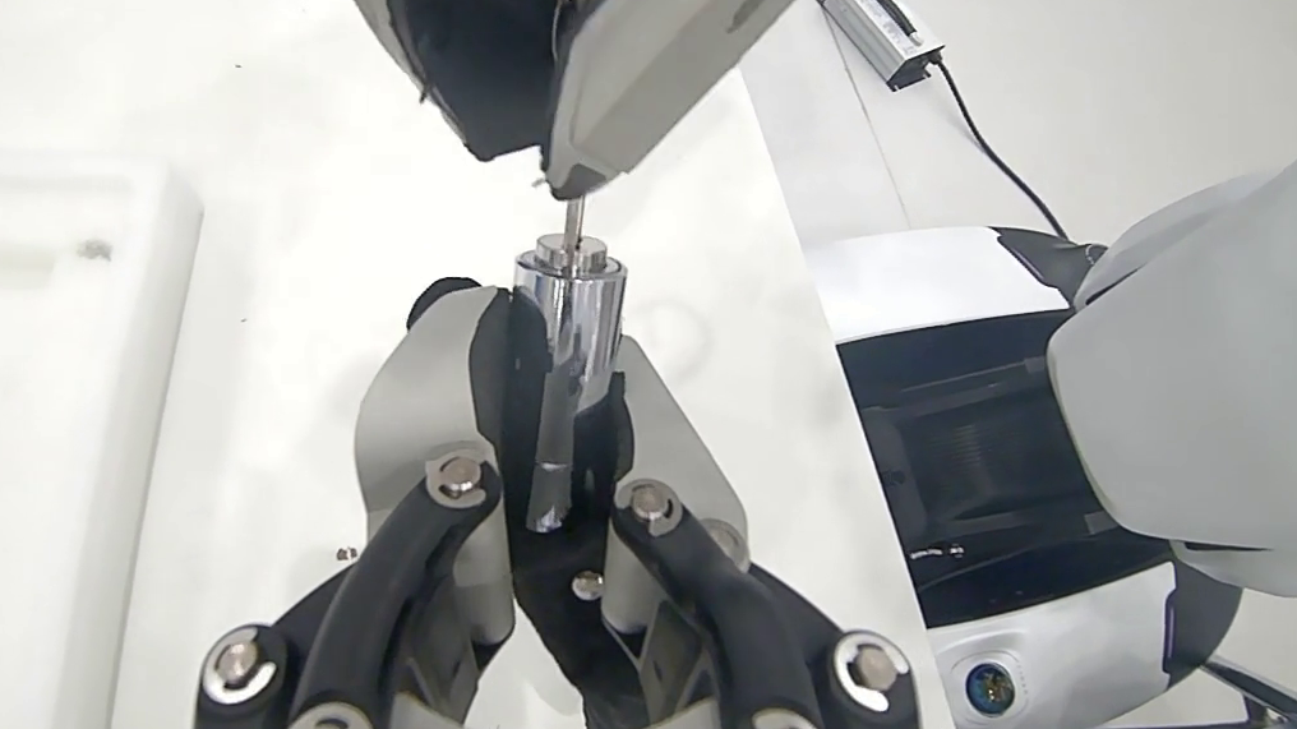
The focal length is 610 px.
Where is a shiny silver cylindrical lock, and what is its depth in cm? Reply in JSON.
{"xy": [575, 294], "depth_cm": 10.6}
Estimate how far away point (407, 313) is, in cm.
33.3
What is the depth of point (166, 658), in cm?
26.1
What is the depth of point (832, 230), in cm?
117.2
